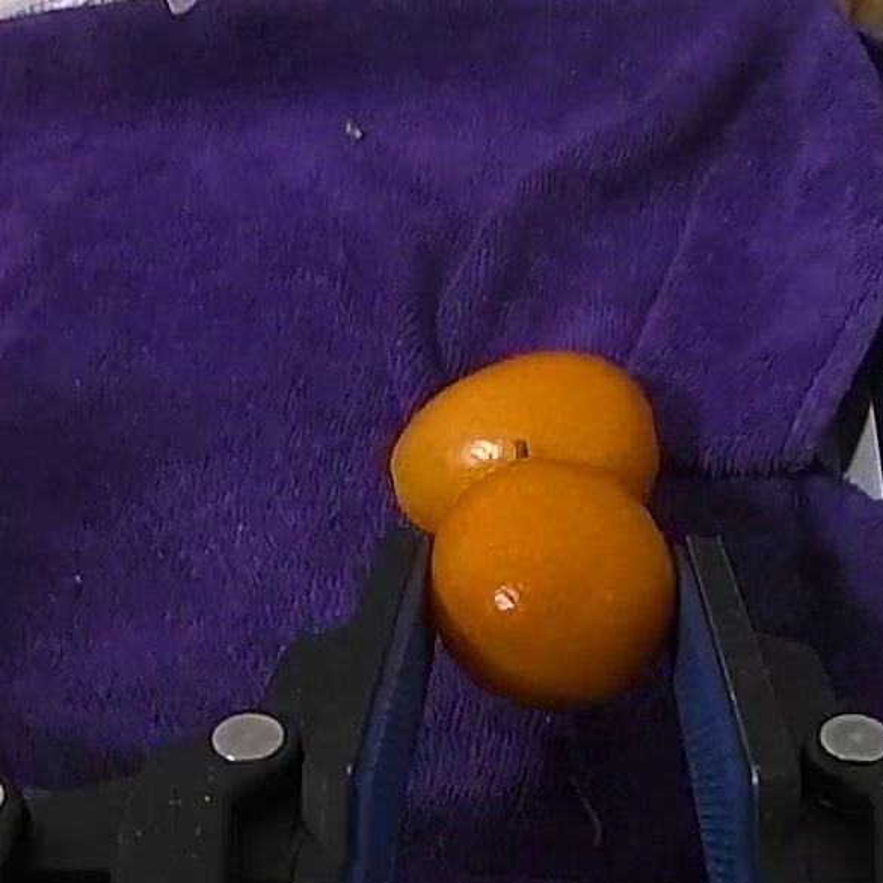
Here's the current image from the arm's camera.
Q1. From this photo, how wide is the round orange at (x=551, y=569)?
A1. 2.9 cm, roughly.

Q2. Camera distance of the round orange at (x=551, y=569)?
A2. 10.3 cm or so.

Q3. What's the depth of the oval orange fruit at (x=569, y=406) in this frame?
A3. About 13.7 cm.

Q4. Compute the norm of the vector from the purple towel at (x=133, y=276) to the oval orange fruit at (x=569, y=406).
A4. Roughly 12.5 cm in a straight line.

